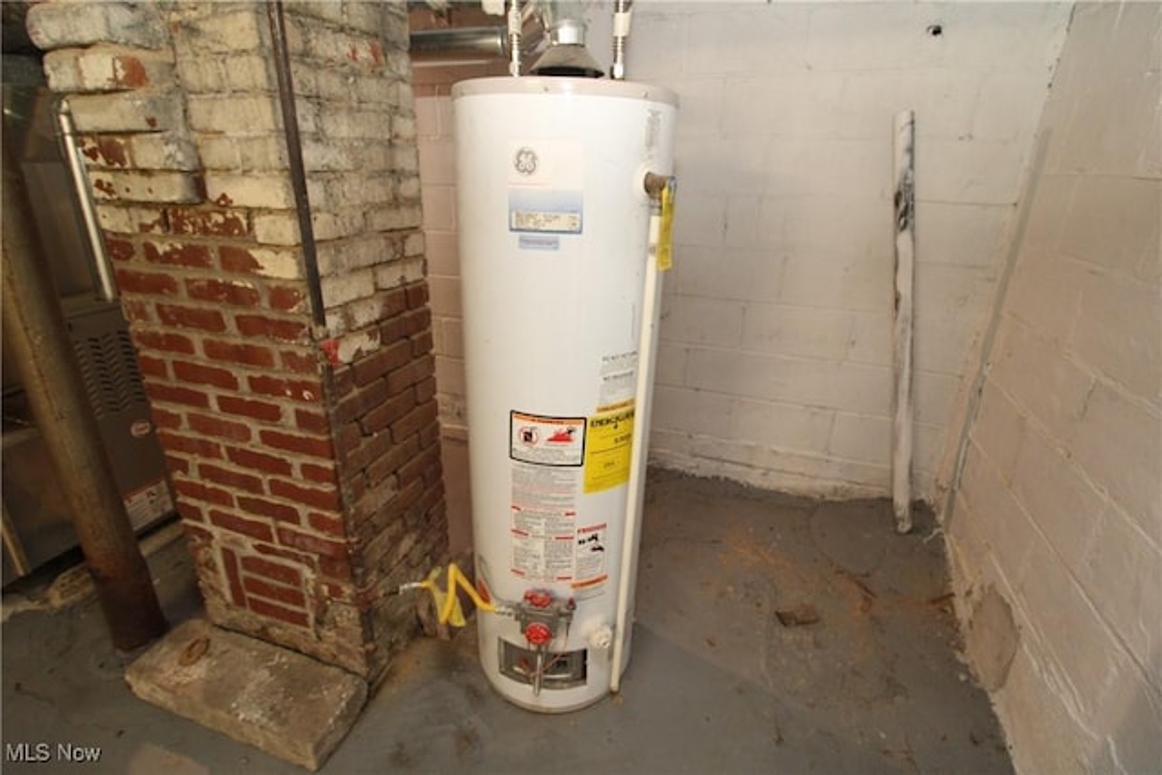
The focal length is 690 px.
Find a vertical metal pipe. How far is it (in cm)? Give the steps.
Location: (903, 318)
Opposite edges: (903, 532), (906, 111)
Span in pixels = √((906 − 903)² + (532 − 111)²) = 421 px
Physical span ≈ 140.5 cm
Depth = focal length × physical span / span in pixels = 690 × 140.5 / 421 = 230.3 cm
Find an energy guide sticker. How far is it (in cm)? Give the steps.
Location: (609, 449)
Opposite edges: (600, 490), (620, 409)
Span in pixels = √((620 − 600)² + (490 − 409)²) = 83 px
Physical span ≈ 19.1 cm
Depth = focal length × physical span / span in pixels = 690 × 19.1 / 83 = 158.8 cm
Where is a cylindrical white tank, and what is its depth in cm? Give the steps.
Location: (556, 362)
Opposite edges: (545, 710), (561, 78)
Span in pixels = √((561 − 545)² + (710 − 78)²) = 632 px
Physical span ≈ 134.8 cm
Depth = focal length × physical span / span in pixels = 690 × 134.8 / 632 = 147.2 cm
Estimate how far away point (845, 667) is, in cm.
199.2
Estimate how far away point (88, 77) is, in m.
1.423
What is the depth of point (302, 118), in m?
1.419
